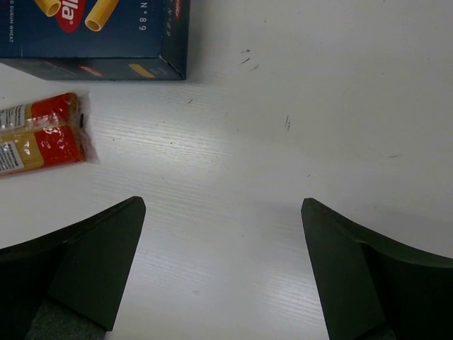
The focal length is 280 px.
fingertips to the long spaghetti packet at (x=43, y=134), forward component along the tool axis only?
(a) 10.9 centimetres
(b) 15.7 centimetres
b
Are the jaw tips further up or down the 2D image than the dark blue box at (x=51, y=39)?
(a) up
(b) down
b
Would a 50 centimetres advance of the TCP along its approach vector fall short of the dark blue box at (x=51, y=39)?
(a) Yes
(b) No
b
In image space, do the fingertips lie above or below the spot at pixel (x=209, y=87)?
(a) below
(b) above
a
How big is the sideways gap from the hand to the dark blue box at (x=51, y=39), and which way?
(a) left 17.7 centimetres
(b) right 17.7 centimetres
a
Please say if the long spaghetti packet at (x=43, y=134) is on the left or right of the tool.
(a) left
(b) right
a
